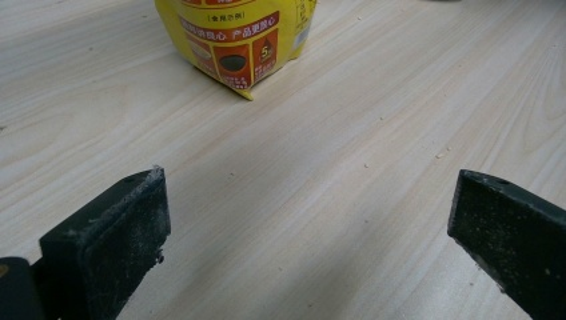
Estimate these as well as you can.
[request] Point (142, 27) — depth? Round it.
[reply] Maybe 0.19 m.
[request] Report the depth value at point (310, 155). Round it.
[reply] Roughly 0.15 m.
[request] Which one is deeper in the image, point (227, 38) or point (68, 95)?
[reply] That's point (68, 95).
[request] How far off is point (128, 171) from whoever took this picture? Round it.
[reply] The camera is 0.14 m from point (128, 171).
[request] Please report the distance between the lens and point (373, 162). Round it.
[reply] Close to 0.16 m.
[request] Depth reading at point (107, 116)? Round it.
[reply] I'd estimate 0.15 m.
